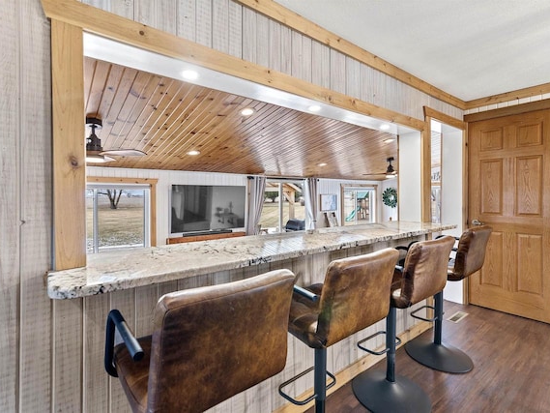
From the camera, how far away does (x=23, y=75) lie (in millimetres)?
916

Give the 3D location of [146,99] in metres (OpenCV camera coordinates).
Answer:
(-0.98, -0.82, 2.16)

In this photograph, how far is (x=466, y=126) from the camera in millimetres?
3337

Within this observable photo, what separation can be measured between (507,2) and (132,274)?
7.52 feet

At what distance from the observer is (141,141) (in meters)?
3.38

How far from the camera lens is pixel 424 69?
2.44 meters

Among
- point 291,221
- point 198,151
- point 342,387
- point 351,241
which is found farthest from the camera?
point 291,221

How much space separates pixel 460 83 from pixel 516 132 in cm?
88

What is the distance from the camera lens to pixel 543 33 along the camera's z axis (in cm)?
193

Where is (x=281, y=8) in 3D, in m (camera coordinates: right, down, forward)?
(0.04, -1.11, 1.62)

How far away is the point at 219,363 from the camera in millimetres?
785

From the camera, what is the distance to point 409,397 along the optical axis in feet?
5.86

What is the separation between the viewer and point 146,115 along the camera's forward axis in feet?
8.23

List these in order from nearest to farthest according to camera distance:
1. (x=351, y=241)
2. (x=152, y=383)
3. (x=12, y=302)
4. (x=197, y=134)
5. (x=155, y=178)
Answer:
(x=152, y=383) < (x=12, y=302) < (x=351, y=241) < (x=197, y=134) < (x=155, y=178)

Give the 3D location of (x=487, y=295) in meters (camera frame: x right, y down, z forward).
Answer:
(2.34, 0.98, 3.25)

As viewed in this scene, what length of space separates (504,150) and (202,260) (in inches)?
137

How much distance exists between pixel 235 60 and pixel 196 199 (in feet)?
15.8

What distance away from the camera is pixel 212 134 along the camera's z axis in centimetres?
325

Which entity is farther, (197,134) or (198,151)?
(198,151)

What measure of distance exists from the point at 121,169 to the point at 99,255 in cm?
470

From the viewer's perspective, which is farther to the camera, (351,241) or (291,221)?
(291,221)

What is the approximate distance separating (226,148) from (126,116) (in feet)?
5.26

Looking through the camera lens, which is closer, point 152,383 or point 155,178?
point 152,383
